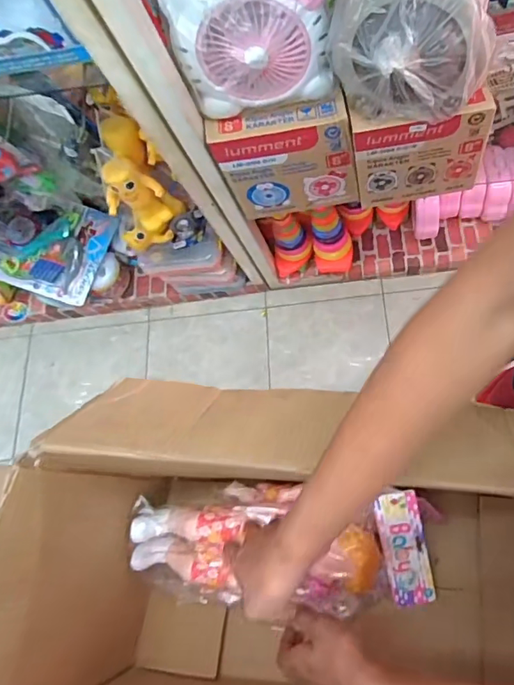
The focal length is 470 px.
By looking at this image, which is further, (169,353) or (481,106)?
(169,353)

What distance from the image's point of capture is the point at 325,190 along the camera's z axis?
1025mm

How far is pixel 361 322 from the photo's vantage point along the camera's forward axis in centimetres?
150.5

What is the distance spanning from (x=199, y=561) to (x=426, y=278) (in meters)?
1.095

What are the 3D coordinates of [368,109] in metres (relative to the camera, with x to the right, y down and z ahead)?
(0.210, -0.432, 0.796)

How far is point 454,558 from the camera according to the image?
704 mm

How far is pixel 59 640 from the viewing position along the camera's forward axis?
0.684 metres

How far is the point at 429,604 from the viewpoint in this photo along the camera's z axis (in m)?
0.689

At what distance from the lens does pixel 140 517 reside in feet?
2.414

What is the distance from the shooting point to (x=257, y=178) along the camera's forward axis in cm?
98.0

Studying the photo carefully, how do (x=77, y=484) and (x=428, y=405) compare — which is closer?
(x=428, y=405)

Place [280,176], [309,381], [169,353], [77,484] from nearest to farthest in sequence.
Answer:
[77,484]
[280,176]
[309,381]
[169,353]

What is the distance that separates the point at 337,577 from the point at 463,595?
20.7 cm

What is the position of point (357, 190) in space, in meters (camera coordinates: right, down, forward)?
(0.240, -0.357, 1.023)

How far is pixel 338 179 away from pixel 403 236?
55.2 cm

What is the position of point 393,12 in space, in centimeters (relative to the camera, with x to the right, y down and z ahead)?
(20.2, -48.9, 61.3)

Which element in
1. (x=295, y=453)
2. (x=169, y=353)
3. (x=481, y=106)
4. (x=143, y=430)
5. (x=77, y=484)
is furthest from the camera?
(x=169, y=353)

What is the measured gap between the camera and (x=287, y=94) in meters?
0.838

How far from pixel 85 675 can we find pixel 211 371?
900mm

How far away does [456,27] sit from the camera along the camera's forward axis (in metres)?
0.612

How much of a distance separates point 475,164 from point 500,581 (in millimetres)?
785

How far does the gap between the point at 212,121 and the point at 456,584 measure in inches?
35.04

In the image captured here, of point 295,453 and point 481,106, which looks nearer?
point 295,453
